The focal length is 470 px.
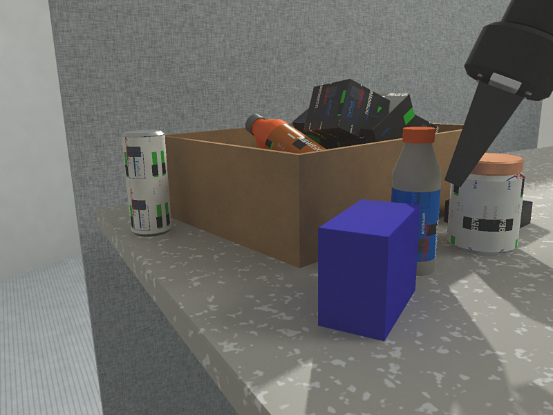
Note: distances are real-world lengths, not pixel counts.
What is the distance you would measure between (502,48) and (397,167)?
0.138 meters

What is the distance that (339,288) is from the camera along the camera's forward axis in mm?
363

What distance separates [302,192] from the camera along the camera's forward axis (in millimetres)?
484

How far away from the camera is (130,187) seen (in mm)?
604

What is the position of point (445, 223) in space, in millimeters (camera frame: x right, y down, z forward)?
(231, 21, 649)

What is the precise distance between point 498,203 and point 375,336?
0.240 metres

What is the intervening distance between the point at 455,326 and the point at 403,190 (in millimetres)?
140

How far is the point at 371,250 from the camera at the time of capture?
343 mm

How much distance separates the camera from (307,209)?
493 mm

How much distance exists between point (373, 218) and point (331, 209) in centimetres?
13.7

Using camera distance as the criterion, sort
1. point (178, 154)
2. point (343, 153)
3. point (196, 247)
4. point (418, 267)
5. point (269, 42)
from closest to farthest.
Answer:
point (418, 267) < point (343, 153) < point (196, 247) < point (178, 154) < point (269, 42)

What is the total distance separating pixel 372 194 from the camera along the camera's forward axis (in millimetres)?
561

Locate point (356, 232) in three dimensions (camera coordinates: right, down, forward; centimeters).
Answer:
(5.8, 1.8, 34.6)

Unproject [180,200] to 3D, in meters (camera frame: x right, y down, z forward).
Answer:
(-0.137, -0.010, 0.674)

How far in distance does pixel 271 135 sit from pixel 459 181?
11.37 inches

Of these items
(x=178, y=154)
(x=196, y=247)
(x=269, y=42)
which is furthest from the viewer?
(x=269, y=42)

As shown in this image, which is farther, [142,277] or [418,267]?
[142,277]

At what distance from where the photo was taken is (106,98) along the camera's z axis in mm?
905

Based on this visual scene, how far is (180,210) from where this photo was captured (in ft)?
2.226

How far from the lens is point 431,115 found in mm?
1341

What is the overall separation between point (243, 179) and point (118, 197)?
493 mm

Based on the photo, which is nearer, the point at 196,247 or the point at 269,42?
the point at 196,247

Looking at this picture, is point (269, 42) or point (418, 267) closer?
point (418, 267)
